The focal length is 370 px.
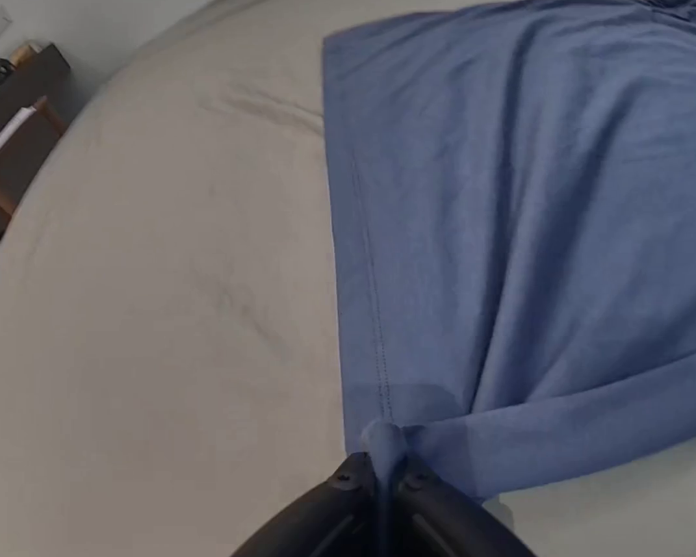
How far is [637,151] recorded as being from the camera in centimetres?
17.3

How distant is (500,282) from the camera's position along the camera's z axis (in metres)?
0.165

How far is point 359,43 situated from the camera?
362 millimetres

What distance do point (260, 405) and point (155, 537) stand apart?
0.342 feet

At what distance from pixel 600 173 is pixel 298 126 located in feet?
0.787

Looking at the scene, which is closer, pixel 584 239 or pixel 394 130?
pixel 584 239

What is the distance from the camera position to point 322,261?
0.699ft

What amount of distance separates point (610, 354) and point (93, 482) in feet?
1.004

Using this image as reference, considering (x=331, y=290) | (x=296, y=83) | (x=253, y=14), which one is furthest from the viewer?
(x=253, y=14)

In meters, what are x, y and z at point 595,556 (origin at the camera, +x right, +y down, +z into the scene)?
(0.100, 0.116, 0.099)

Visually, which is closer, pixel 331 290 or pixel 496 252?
pixel 496 252

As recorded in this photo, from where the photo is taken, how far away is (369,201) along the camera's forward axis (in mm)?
224

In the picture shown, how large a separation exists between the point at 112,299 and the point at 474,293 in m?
0.272

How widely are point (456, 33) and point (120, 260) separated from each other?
38.4 centimetres

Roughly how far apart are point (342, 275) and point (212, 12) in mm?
1092

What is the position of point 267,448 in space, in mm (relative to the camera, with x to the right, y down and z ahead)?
(-41, 82, 165)

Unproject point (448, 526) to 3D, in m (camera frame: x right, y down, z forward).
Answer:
(0.020, 0.053, 0.065)

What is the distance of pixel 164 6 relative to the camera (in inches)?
36.70

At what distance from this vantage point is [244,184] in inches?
11.07

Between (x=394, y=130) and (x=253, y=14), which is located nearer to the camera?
(x=394, y=130)

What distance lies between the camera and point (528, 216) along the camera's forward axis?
173 millimetres

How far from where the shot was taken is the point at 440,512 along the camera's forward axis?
7.0 centimetres

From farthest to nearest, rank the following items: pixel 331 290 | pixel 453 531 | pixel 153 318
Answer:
1. pixel 153 318
2. pixel 331 290
3. pixel 453 531
